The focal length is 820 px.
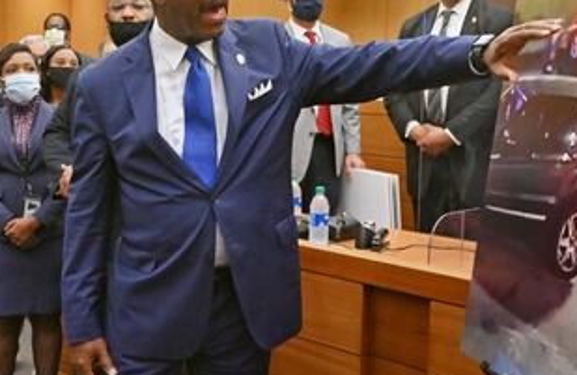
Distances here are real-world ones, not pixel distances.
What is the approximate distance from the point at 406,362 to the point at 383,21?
3907mm

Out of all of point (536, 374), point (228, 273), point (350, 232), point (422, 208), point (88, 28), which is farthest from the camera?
point (88, 28)

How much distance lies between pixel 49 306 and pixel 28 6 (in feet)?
20.5

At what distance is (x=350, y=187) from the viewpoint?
9.43ft

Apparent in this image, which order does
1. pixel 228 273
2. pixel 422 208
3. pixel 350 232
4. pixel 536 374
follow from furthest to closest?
1. pixel 422 208
2. pixel 350 232
3. pixel 228 273
4. pixel 536 374

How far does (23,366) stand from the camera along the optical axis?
3.73 m

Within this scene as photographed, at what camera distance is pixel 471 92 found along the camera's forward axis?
348cm

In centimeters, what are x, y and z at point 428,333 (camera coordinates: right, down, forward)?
(36, 38, 221)

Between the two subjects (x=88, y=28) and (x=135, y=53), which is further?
(x=88, y=28)

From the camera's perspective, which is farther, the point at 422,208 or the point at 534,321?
the point at 422,208

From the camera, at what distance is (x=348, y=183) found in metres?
2.91

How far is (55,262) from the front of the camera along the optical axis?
282cm

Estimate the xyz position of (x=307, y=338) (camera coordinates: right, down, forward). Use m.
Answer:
(0.05, 0.44, 2.42)

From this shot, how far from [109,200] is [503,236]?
2.62 ft

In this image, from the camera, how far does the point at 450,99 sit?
11.6 ft

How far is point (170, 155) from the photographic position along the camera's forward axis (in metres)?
1.60

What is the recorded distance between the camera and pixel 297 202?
295 centimetres

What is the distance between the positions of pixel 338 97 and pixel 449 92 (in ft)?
6.18

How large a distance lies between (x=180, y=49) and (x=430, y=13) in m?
2.56

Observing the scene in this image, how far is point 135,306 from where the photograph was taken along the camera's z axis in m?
1.66

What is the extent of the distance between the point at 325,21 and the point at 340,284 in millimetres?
4127

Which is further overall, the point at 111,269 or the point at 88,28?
the point at 88,28

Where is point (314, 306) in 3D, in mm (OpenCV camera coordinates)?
(73, 345, 2405)
